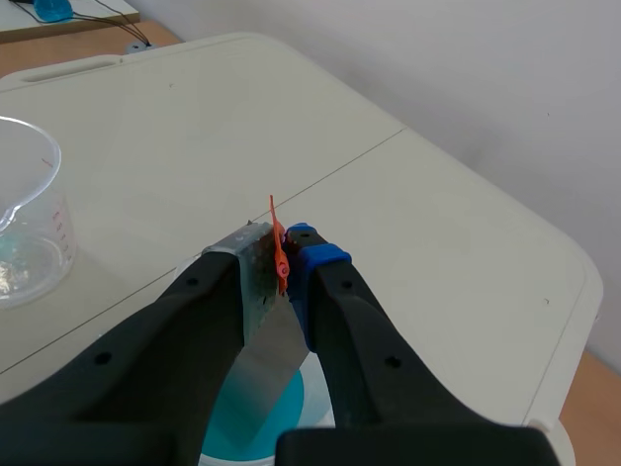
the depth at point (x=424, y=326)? 31.6 centimeters
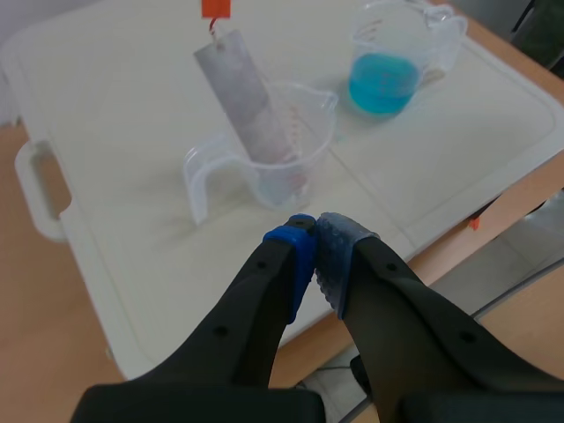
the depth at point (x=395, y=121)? 39.9 centimeters
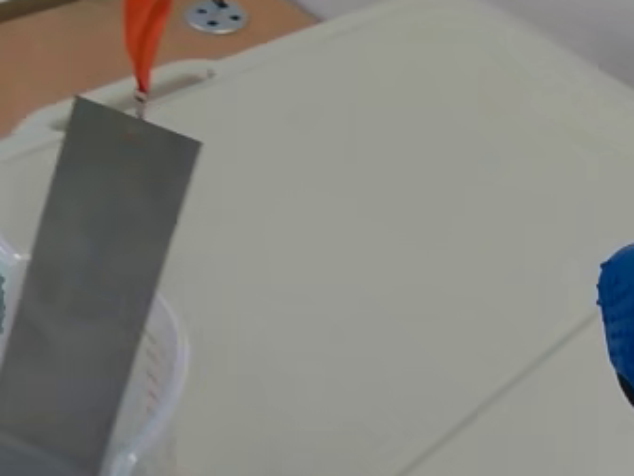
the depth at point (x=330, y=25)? 50.8 centimeters
